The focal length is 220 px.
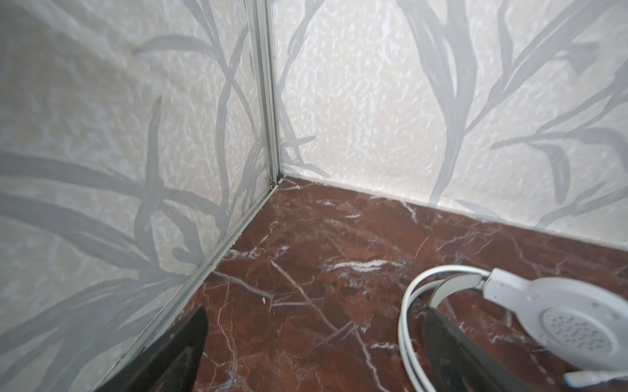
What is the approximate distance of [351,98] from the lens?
1.475ft

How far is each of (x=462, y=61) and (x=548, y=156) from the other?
22.6 cm

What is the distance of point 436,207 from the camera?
47.0 cm

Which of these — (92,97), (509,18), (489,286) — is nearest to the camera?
(92,97)

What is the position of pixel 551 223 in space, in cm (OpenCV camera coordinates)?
(48.1, 5.3, 44.4)

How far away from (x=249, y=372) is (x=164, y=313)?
0.147 metres

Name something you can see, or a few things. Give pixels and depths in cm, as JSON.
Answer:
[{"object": "white headphones", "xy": [560, 322], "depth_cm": 24.3}]

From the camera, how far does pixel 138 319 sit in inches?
12.20

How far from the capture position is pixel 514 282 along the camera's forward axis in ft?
0.892

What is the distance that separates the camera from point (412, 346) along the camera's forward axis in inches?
3.30

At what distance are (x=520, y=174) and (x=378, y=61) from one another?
1.105 feet

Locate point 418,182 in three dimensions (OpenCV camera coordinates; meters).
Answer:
(0.236, -0.027, 0.494)

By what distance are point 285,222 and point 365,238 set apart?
0.503 ft

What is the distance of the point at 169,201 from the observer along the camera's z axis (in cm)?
32.6

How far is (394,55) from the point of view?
1.277 ft

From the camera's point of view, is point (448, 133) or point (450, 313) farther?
point (448, 133)

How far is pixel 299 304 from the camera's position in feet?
1.002
